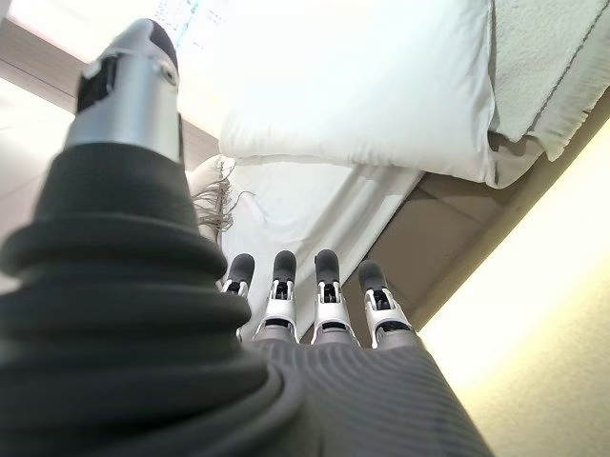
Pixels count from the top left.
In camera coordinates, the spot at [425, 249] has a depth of 0.599 metres.
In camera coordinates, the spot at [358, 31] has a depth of 0.699 metres.
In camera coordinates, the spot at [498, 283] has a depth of 0.580 metres.
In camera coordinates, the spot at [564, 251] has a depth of 0.588 metres.
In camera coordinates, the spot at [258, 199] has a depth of 1.029 metres.
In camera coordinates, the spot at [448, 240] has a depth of 0.572 metres.
